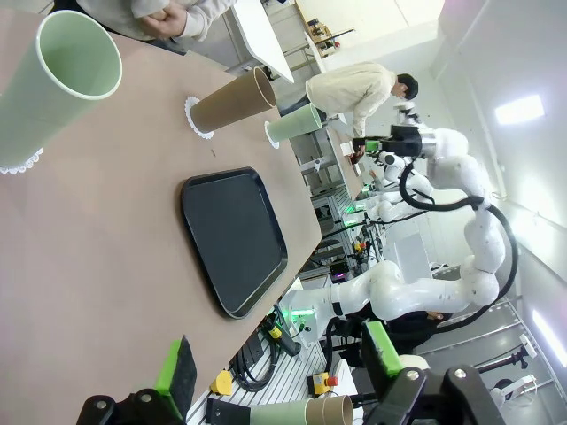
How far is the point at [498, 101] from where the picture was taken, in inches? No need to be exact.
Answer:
Approximately 113 inches.
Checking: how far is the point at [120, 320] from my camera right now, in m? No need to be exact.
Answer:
I'd say 0.33 meters.
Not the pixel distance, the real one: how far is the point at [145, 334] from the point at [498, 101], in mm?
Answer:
About 3932 millimeters.
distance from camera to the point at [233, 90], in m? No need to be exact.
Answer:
I'd say 0.57 meters.
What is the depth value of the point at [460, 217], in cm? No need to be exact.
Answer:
405 centimeters.
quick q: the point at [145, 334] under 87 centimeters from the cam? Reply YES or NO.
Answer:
YES
